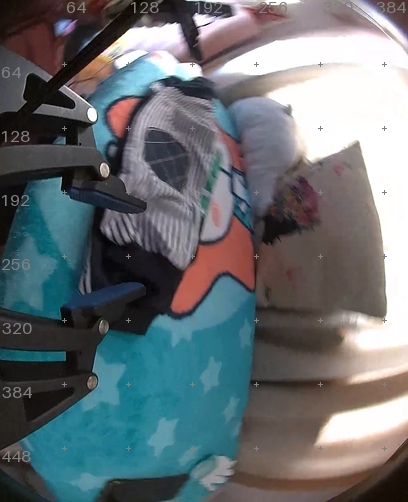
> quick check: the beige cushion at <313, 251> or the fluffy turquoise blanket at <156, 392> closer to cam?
The fluffy turquoise blanket.
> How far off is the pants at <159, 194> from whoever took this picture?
Approx. 17.9 centimetres.
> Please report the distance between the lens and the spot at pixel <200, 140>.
Approx. 27.4 centimetres.
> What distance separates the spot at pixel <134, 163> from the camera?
Approx. 17.3 centimetres.
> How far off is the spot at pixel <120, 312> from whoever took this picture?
Approx. 8.7 centimetres.
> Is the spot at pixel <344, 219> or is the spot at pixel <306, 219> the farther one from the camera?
The spot at pixel <306, 219>.
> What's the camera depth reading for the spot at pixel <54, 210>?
Approx. 12.5 centimetres.
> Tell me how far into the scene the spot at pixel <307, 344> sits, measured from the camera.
Approx. 30.8 centimetres.
